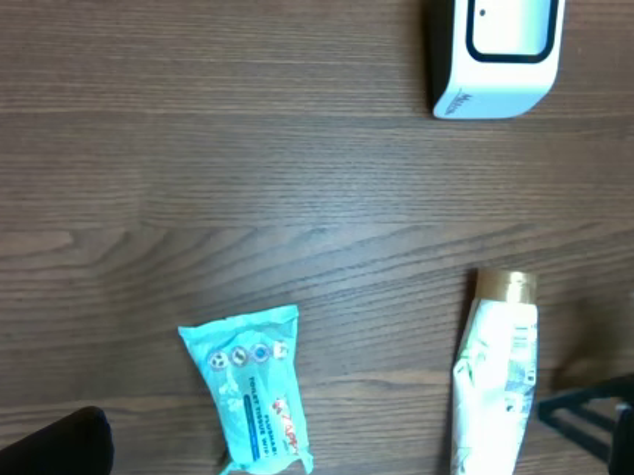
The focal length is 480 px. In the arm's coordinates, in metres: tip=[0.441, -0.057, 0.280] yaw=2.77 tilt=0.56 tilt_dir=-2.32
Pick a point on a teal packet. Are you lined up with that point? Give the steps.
Teal packet: pixel (241, 346)
Going straight down, the gripper lands at: (270, 331)
Error right in the picture ≈ -0.021 m
Error up in the picture ≈ -0.010 m
Picture right, in the arm's axes = (cos(yaw), sin(yaw)) = (cos(2.77), sin(2.77)) = (-0.932, 0.363)
Picture up, in the arm's axes = (-sin(yaw), cos(yaw)) = (-0.363, -0.932)
Move = error right × picture right + error up × picture up = -0.021 × (-0.932, 0.363) + (-0.010) × (-0.363, -0.932) = (0.023, 0.002) m
New position = tip + move = (0.441, -0.057) + (0.023, 0.002) = (0.464, -0.055) m
Distance to move = √(0.023² + 0.002²) = 0.023 m
Lined up (within 0.02 m)? 0.023 ≥ 0.02, so no
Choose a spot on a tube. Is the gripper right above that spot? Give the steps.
Tube: pixel (496, 361)
Going straight down, the gripper lands at: (270, 331)
Error right in the picture ≈ 0.182 m
Error up in the picture ≈ -0.024 m
Picture right, in the arm's axes = (cos(yaw), sin(yaw)) = (cos(2.77), sin(2.77)) = (-0.932, 0.363)
Picture up, in the arm's axes = (-sin(yaw), cos(yaw)) = (-0.363, -0.932)
Move = error right × picture right + error up × picture up = 0.182 × (-0.932, 0.363) + (-0.024) × (-0.363, -0.932) = (-0.161, 0.088) m
New position = tip + move = (0.441, -0.057) + (-0.161, 0.088) = (0.280, 0.031) m
Distance to move = √((-0.161)² + 0.088²) = 0.183 m
Lined up (within 0.02 m)? 0.183 ≥ 0.02, so no
